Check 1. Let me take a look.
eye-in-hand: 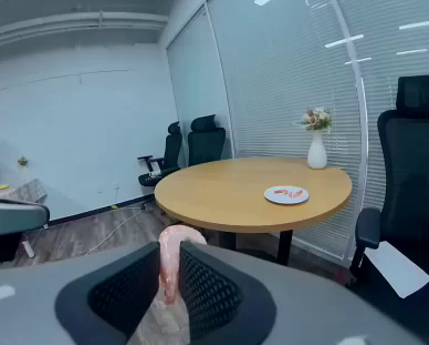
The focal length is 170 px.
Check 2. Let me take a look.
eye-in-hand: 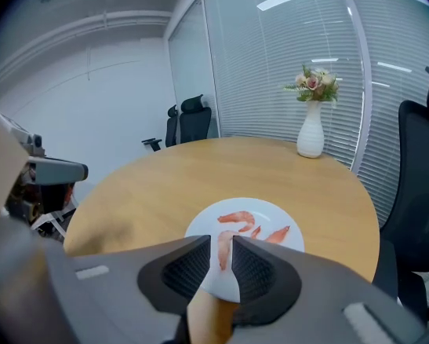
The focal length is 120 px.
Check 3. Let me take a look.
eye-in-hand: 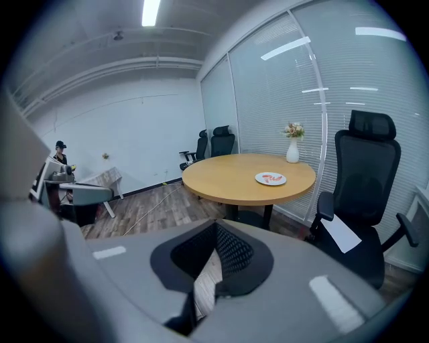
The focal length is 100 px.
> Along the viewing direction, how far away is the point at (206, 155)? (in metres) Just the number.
2.43
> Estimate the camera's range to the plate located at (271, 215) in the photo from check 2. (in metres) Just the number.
0.16
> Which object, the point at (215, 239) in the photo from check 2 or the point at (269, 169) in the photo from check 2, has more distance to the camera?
point at (269, 169) in the photo from check 2
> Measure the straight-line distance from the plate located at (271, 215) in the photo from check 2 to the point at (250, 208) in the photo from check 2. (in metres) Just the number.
0.04
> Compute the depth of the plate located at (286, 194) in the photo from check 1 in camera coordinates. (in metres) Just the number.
0.61
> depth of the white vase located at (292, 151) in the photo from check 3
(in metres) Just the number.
0.66
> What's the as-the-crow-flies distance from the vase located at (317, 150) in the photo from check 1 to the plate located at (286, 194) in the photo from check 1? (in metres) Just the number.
0.42
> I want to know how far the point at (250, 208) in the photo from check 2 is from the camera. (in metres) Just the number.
0.18
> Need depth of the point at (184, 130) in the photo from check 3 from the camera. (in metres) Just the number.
2.25
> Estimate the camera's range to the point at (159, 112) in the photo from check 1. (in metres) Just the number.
2.40
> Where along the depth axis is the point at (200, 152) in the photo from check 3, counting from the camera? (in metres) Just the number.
2.22
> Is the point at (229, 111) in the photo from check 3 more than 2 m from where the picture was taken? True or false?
false
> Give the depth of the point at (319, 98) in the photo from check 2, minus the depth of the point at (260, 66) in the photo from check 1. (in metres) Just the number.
-0.93
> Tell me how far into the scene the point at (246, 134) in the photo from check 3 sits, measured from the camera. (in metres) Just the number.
1.34
